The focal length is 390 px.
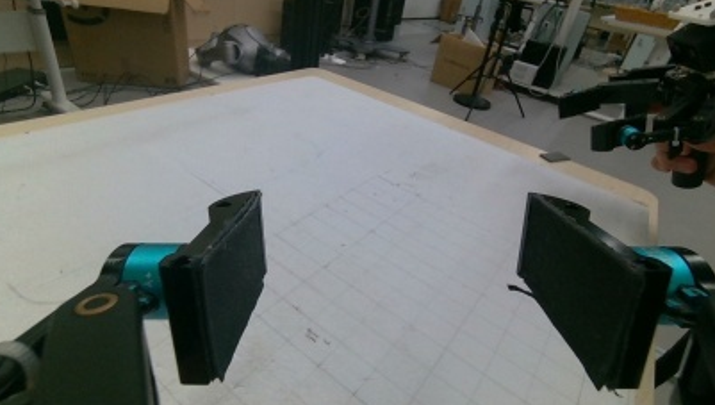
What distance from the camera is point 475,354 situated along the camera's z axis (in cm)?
23.0

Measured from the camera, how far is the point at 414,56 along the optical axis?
3.642 m

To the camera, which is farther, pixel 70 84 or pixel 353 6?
pixel 353 6

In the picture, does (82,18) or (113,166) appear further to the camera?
(82,18)

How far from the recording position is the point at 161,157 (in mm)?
354

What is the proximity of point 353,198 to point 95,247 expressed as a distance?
0.197 meters

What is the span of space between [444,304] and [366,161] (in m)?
0.194

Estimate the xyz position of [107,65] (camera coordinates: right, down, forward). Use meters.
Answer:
(-1.339, -0.737, 2.044)

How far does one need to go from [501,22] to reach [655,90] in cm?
264.8

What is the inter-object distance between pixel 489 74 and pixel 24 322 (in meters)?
2.963

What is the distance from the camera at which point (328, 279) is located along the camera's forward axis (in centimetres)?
26.2

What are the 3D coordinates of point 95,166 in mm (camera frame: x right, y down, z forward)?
(-224, -31, 327)

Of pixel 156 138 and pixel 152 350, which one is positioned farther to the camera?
pixel 156 138

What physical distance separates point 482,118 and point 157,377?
2.596 m

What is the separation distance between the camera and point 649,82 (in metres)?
0.344

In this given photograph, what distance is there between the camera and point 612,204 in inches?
16.65

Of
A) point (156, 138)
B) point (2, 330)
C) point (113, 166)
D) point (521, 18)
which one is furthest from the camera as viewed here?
point (521, 18)

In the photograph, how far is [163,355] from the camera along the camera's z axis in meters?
0.198

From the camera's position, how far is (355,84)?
660 millimetres

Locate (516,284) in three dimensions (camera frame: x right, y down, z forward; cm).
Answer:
(11.7, 6.1, 28.7)

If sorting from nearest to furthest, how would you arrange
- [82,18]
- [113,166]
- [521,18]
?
1. [113,166]
2. [82,18]
3. [521,18]

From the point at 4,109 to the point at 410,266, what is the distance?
2151mm

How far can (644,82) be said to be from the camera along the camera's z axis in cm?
34.7
